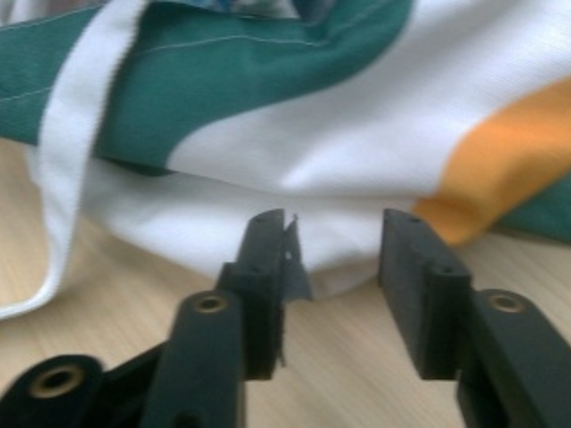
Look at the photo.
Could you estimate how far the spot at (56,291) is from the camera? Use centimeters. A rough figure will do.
That's 16 centimetres.

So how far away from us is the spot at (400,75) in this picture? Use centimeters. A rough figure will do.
Looks like 12 centimetres.

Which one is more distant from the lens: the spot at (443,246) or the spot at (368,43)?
The spot at (368,43) sits farther back.

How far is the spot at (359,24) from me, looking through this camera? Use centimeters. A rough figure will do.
Depth: 12 centimetres.

